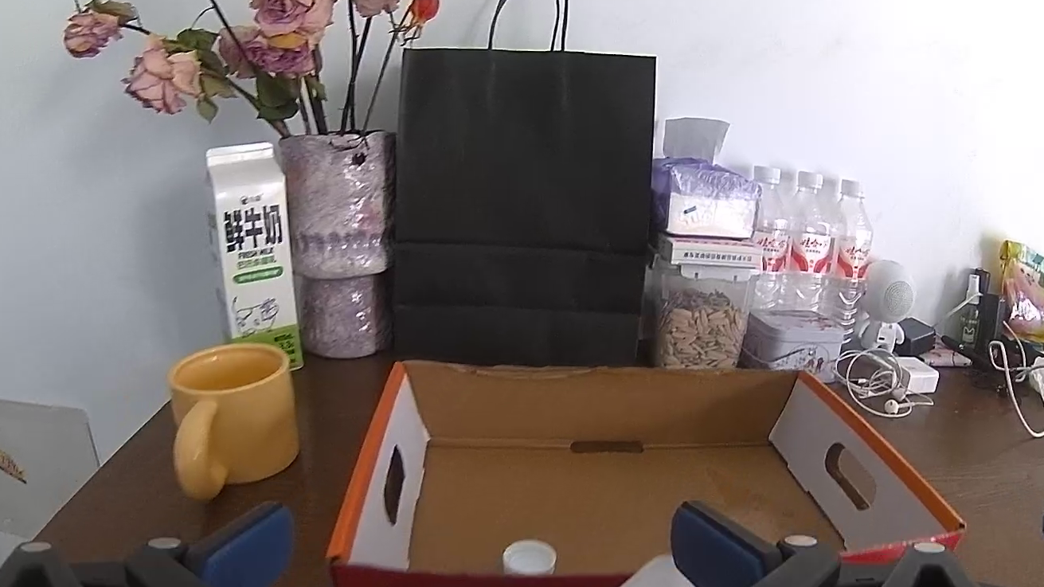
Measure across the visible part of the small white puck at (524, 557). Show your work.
Actual span ≈ 3.1 cm
Edges: (502, 557), (556, 557)
Span in pixels = 556 − 502 = 54 px
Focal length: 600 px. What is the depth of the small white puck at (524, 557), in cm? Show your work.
Distance from the camera = focal length × actual span ÷ span in pixels = 600 × 3.1 ÷ 54 = 34.4 cm
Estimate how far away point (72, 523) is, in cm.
33.7
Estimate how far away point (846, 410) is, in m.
0.366
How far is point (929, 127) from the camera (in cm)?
59.1
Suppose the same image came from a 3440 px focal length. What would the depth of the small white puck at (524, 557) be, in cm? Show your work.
Distance from the camera = focal length × actual span ÷ span in pixels = 3440 × 3.1 ÷ 54 = 197.5 cm
